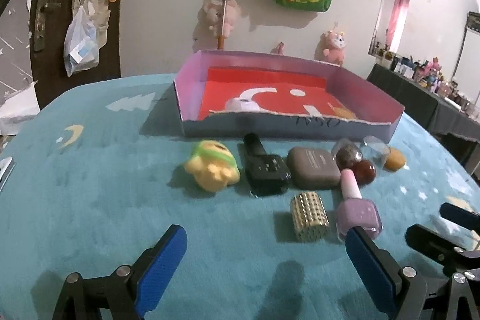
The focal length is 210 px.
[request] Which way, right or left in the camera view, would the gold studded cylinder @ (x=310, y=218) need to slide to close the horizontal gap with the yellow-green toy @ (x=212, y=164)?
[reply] left
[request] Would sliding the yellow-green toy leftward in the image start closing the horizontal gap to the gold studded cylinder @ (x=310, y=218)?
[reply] no
